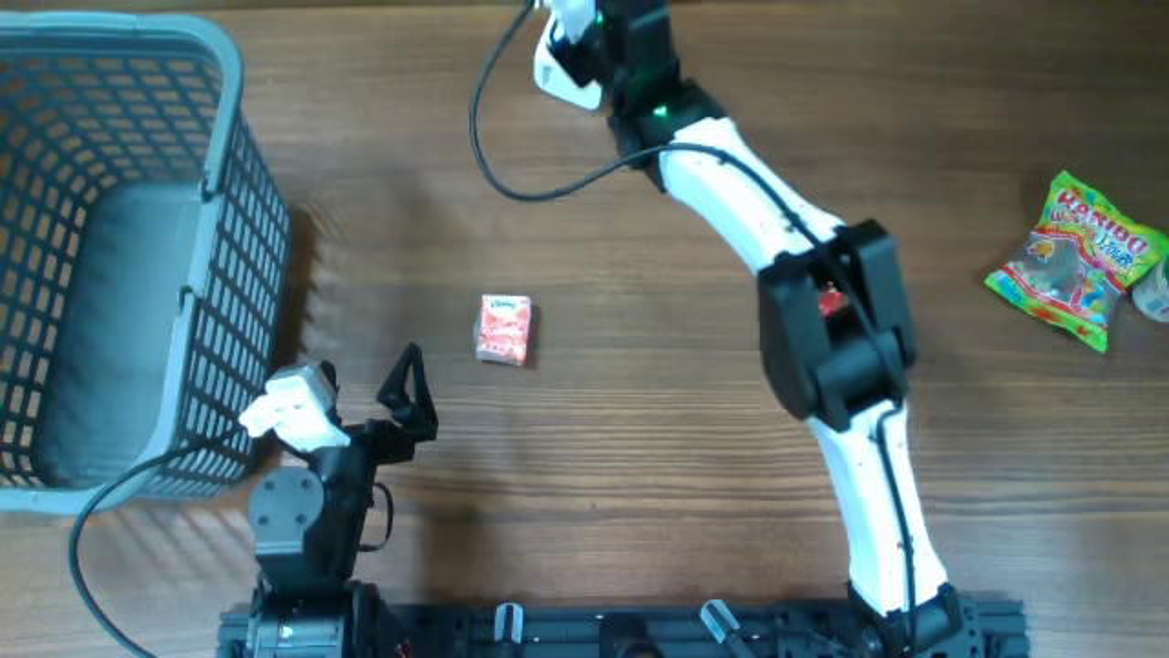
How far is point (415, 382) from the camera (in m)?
0.757
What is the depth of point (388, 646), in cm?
71.9
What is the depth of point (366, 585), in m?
0.669
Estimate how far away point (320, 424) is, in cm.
71.8
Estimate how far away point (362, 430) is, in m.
0.695
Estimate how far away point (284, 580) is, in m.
0.632
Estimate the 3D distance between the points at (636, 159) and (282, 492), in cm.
38.8
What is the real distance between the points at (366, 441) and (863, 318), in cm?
41.4
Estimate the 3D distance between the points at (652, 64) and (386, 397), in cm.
35.9
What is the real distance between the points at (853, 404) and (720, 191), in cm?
18.7
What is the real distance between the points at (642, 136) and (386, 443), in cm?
33.9
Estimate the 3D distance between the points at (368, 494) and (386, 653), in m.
0.139
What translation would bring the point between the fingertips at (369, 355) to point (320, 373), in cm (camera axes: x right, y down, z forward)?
-4.8, 1.7, 0.3
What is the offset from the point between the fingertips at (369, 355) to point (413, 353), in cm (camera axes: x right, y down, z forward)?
4.7, -0.2, -2.5
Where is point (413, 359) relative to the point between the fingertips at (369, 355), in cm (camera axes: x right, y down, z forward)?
4.7, 0.2, -2.9
